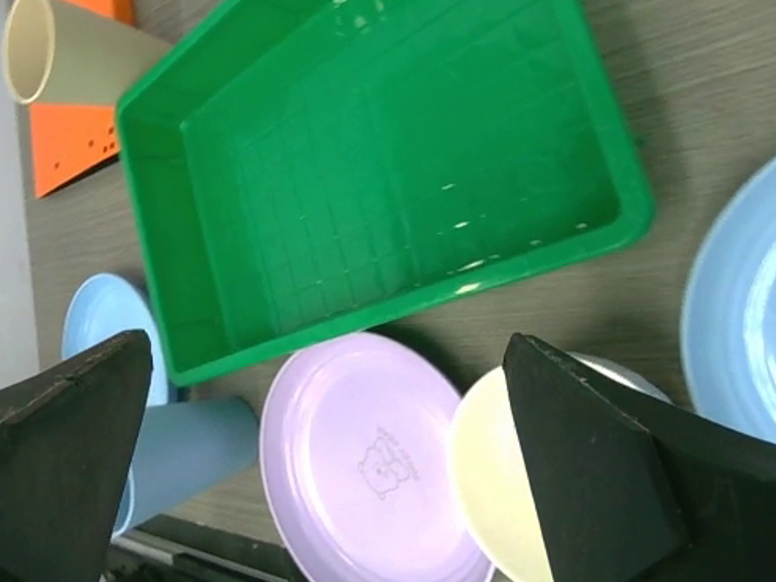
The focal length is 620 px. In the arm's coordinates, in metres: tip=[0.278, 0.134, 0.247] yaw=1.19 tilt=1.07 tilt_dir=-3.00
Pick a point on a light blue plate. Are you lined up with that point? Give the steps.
Light blue plate: pixel (759, 327)
Spot straight below the gripper: (629, 305)
Offset right in the picture ≈ 0.058 m
Offset up in the picture ≈ -0.007 m
Picture right, in the arm's axes = (cos(yaw), sin(yaw)) = (cos(1.19), sin(1.19)) = (0.372, 0.928)
Picture up, in the arm's axes = (-sin(yaw), cos(yaw)) = (-0.928, 0.372)
Move = offset right × picture right + offset up × picture up = 0.058 × (0.372, 0.928) + (-0.007) × (-0.928, 0.372) = (0.028, 0.051) m
New position = tip + move = (0.278, 0.134) + (0.028, 0.051) = (0.306, 0.185) m
Distance to move = √(0.028² + 0.051²) = 0.058 m
Lined up (within 0.02 m)? 0.058 ≥ 0.02, so no
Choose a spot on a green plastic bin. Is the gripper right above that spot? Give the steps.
Green plastic bin: pixel (388, 137)
Spot straight below the gripper: (629, 305)
Offset right in the picture ≈ -0.150 m
Offset up in the picture ≈ 0.106 m
Picture right, in the arm's axes = (cos(yaw), sin(yaw)) = (cos(1.19), sin(1.19)) = (0.372, 0.928)
Picture up, in the arm's axes = (-sin(yaw), cos(yaw)) = (-0.928, 0.372)
Move = offset right × picture right + offset up × picture up = -0.150 × (0.372, 0.928) + 0.106 × (-0.928, 0.372) = (-0.154, -0.100) m
New position = tip + move = (0.278, 0.134) + (-0.154, -0.100) = (0.124, 0.034) m
Distance to move = √((-0.154)² + (-0.100)²) = 0.184 m
Lined up (within 0.02 m)? 0.184 ≥ 0.02, so no
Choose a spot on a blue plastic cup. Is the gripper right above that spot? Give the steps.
Blue plastic cup: pixel (195, 444)
Spot straight below the gripper: (629, 305)
Offset right in the picture ≈ -0.280 m
Offset up in the picture ≈ -0.113 m
Picture right, in the arm's axes = (cos(yaw), sin(yaw)) = (cos(1.19), sin(1.19)) = (0.372, 0.928)
Picture up, in the arm's axes = (-sin(yaw), cos(yaw)) = (-0.928, 0.372)
Move = offset right × picture right + offset up × picture up = -0.280 × (0.372, 0.928) + (-0.113) × (-0.928, 0.372) = (0.001, -0.302) m
New position = tip + move = (0.278, 0.134) + (0.001, -0.302) = (0.279, -0.168) m
Distance to move = √(0.001² + (-0.302)²) = 0.302 m
Lined up (within 0.02 m)? 0.302 ≥ 0.02, so no
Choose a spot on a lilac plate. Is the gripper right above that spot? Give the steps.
Lilac plate: pixel (359, 412)
Spot straight below the gripper: (629, 305)
Offset right in the picture ≈ -0.178 m
Offset up in the picture ≈ -0.084 m
Picture right, in the arm's axes = (cos(yaw), sin(yaw)) = (cos(1.19), sin(1.19)) = (0.372, 0.928)
Picture up, in the arm's axes = (-sin(yaw), cos(yaw)) = (-0.928, 0.372)
Move = offset right × picture right + offset up × picture up = -0.178 × (0.372, 0.928) + (-0.084) × (-0.928, 0.372) = (0.012, -0.196) m
New position = tip + move = (0.278, 0.134) + (0.012, -0.196) = (0.290, -0.062) m
Distance to move = √(0.012² + (-0.196)²) = 0.196 m
Lined up (within 0.02 m)? 0.196 ≥ 0.02, so no
